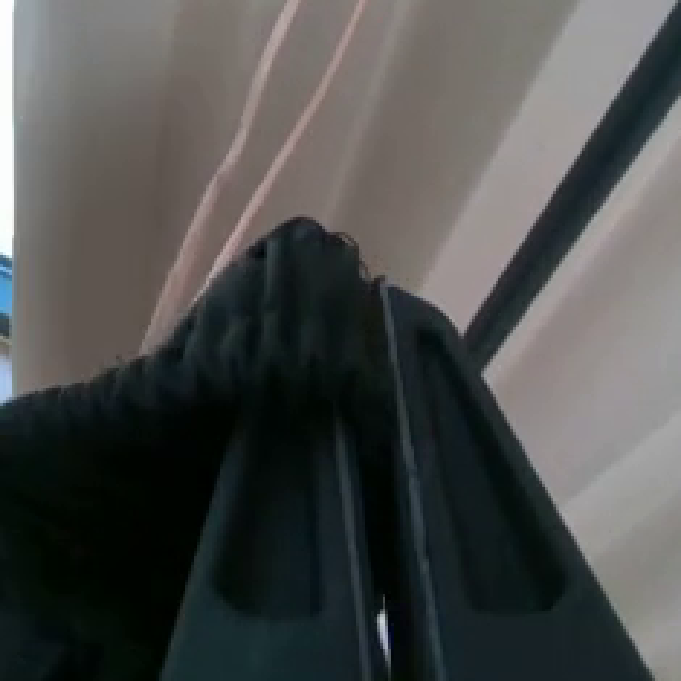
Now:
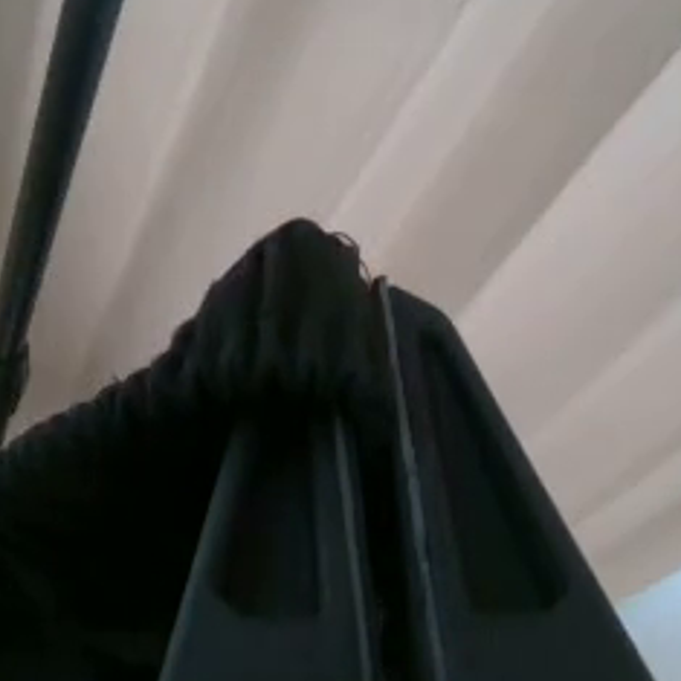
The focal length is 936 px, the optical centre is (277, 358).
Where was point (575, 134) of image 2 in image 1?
out of view
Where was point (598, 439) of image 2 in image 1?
out of view
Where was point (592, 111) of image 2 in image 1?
out of view
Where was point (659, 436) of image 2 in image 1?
out of view
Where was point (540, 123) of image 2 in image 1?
out of view
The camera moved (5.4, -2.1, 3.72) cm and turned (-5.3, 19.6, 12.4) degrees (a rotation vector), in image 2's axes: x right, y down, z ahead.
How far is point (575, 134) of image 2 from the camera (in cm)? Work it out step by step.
In image 1: out of view, so can't triangulate
Depth: about 66.8 cm
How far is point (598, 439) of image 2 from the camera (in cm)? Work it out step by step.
In image 1: out of view, so can't triangulate
Depth: about 102.2 cm
